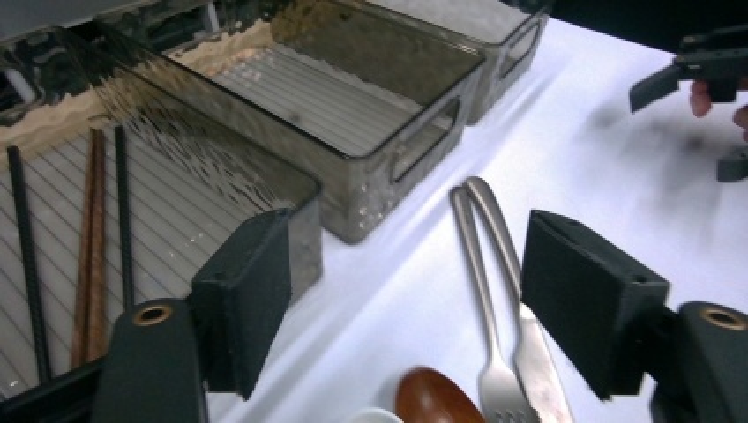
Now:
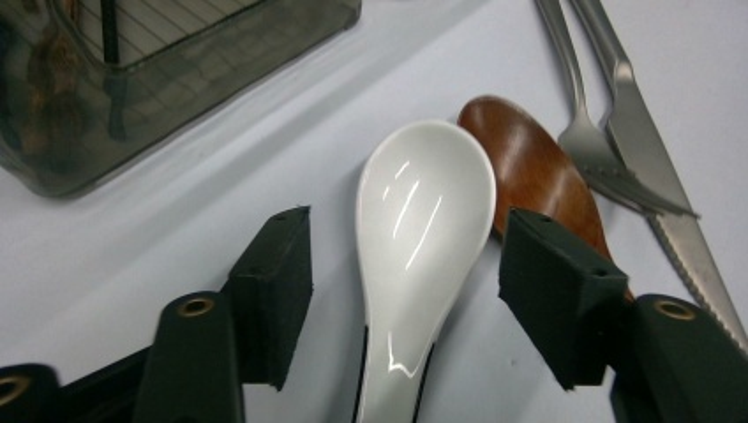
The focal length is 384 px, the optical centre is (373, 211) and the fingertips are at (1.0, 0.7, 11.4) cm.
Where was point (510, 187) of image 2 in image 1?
out of view
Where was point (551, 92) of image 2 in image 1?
[472, 329]
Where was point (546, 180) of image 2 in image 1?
out of view
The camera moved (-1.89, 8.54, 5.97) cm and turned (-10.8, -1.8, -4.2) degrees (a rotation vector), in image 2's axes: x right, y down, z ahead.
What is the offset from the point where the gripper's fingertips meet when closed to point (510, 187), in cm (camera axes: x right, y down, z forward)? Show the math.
Same point in image 1: out of view, so can't triangulate
Estimated depth ≈ 11.5 cm
Right of the camera = (x - centre x) · depth / focal length = (510 - 373) · 11.5 / 384 = 4.1 cm
Down from the camera = (y - centre y) · depth / focal length = (187 - 211) · 11.5 / 384 = -0.7 cm
From the fingertips = (right, down, depth) - fingertips = (4.1, -0.7, 11.5) - (1.0, 0.7, 11.4) = (3.1, -1.4, 0.1) cm
If I closed now, would that point be between the fingertips? maybe
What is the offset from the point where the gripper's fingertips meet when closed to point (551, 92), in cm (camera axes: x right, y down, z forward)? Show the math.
Same point in image 1: (472, 329)
Lens distortion: small
With the camera's turn undone = (472, 329) rotated by (10.8, 1.8, 4.2) degrees = (475, 261)
Shift in y = 261 - 92 = 169 px
Pixels from centre = 261 - 211 = 50 px
Depth = (focal length · move down - pixels from centre · move ahead) / shift = (384 · 8.54 - 50 · 5.97) / 169 = (3279.36 - 298.5) / 169 = 2980.86 / 169 = 17.6 cm
Right of the camera = (x - centre x) · depth / focal length = (551 - 373) · 17.6 / 384 = 8.2 cm
Down from the camera = (y - centre y) · depth / focal length = (92 - 211) · 17.6 / 384 = -5.5 cm
From the fingertips = (right, down, depth) - fingertips = (8.2, -5.5, 17.6) - (1.0, 0.7, 11.4) = (7.2, -6.2, 6.2) cm
If I closed now, would that point be between the fingertips? no
